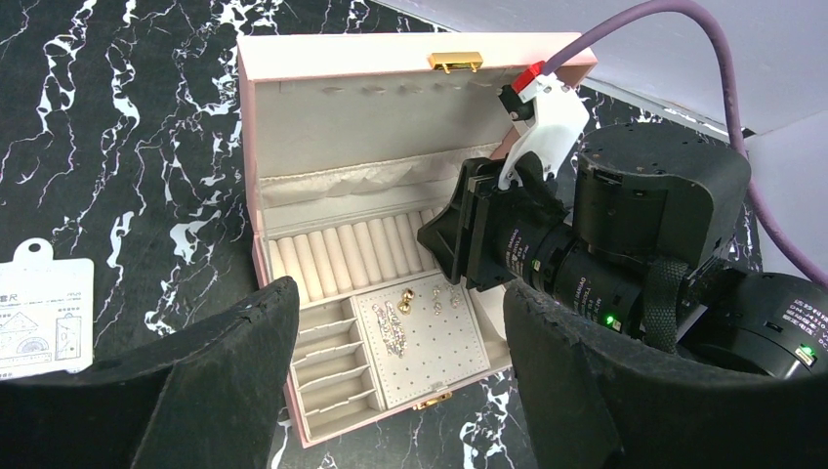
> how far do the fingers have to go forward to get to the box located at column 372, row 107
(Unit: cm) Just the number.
16.0
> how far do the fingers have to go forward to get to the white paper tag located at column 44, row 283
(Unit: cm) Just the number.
10.8
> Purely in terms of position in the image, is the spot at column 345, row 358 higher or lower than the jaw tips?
Lower.
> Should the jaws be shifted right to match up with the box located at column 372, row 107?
No.
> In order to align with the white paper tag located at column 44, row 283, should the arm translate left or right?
left
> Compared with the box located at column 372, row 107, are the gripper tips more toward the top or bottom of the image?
Bottom.
